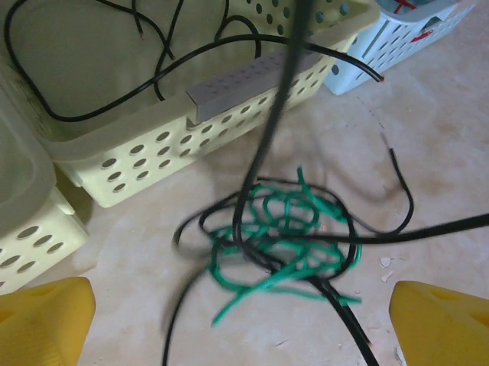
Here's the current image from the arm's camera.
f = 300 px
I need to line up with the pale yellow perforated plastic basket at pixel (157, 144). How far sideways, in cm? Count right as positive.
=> -4.2
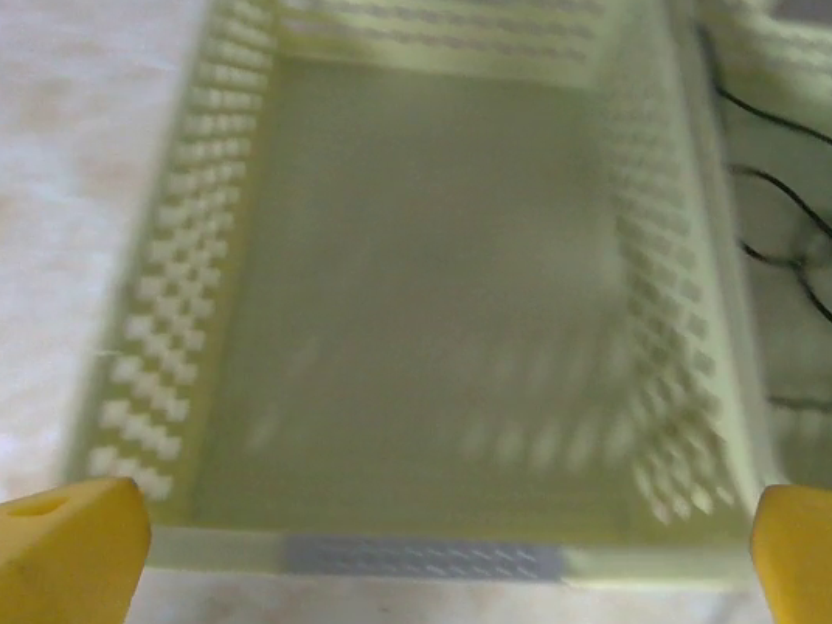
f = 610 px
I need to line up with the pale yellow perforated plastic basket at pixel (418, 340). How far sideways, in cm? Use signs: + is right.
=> -1.4
